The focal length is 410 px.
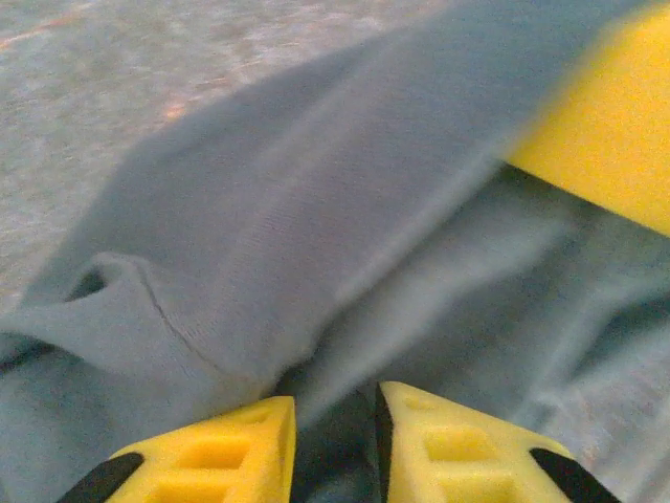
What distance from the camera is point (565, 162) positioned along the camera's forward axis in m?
0.07

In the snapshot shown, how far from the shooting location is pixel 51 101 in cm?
25.9

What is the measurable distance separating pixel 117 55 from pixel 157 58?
0.03 m

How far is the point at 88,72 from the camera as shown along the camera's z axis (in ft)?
0.90

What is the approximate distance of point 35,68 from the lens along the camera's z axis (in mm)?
264

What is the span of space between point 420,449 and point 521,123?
5.5 centimetres

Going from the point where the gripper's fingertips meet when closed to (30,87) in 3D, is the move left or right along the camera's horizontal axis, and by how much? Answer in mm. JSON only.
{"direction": "left", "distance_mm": 191}

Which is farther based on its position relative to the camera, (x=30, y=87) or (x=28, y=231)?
(x=30, y=87)

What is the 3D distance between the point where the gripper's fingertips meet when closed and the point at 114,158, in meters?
0.23

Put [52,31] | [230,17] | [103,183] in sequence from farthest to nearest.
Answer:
[230,17], [52,31], [103,183]

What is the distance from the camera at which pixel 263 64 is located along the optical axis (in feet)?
1.05

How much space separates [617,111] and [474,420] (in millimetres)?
54

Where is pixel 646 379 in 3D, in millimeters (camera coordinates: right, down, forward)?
(250, 100, 322)

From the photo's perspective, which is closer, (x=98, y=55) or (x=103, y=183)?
(x=103, y=183)

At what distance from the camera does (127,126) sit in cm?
26.8

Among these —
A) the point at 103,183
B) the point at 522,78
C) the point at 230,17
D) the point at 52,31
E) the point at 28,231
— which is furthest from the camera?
the point at 230,17

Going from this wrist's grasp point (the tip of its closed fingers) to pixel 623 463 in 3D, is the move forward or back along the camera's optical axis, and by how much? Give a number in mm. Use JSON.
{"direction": "forward", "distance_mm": 194}

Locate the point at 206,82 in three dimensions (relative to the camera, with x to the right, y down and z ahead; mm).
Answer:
(-90, -124, 299)

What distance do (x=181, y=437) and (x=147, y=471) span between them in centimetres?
1.1

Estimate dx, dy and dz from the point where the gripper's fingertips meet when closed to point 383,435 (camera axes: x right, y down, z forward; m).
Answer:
(0.010, 0.003, -0.009)

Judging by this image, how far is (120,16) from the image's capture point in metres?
0.30

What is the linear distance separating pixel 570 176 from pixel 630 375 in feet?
1.11

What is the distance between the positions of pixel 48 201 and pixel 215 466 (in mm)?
229

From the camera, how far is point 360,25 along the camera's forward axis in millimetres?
370

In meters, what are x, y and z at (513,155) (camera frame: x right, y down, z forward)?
(0.032, -0.017, 0.071)

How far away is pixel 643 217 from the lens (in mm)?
60

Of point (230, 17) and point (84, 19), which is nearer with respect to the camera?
point (84, 19)
